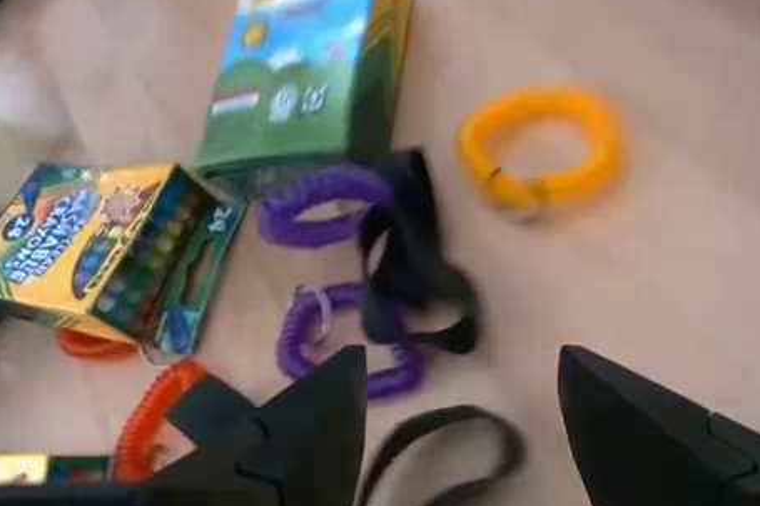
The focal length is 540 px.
does the gripper need to shift right to line up with the crayon box at [96, 258]
Answer yes or no.
No.

What's the approach-axis offset to the crayon box at [96, 258] from the fingertips?
Around 10.6 cm.

